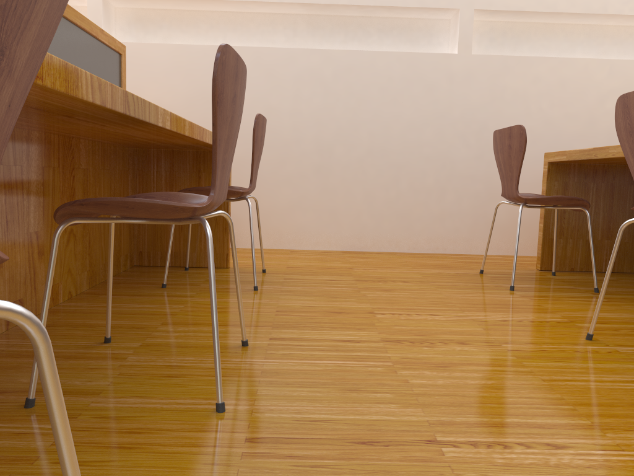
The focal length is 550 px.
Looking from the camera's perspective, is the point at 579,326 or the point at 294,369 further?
the point at 579,326

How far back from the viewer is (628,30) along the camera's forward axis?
138 inches

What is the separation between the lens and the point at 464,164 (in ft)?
11.0

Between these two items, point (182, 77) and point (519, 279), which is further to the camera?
point (182, 77)

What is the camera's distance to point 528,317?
6.07 feet

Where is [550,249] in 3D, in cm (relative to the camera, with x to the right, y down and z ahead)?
(120, 6, 284)

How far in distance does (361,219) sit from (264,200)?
609 mm

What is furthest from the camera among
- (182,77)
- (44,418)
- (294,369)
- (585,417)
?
(182,77)

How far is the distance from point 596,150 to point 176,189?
1869mm

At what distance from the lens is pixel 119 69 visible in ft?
8.12

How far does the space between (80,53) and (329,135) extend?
5.24 ft

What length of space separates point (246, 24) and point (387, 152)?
121 cm

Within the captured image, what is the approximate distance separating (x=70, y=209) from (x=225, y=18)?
9.04 ft

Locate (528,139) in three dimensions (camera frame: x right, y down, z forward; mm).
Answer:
(1291, -599, 3351)

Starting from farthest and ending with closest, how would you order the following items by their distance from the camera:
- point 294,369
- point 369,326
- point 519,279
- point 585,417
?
point 519,279 > point 369,326 > point 294,369 > point 585,417

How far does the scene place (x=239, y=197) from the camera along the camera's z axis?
2249mm

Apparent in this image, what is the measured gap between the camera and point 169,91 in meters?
3.29

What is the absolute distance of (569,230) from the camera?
2829mm

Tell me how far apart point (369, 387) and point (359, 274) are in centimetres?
140

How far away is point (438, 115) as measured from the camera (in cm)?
333

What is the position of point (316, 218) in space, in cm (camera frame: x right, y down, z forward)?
(-1, -12, 338)

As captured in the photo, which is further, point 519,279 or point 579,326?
point 519,279

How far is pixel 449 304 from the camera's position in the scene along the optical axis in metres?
2.01
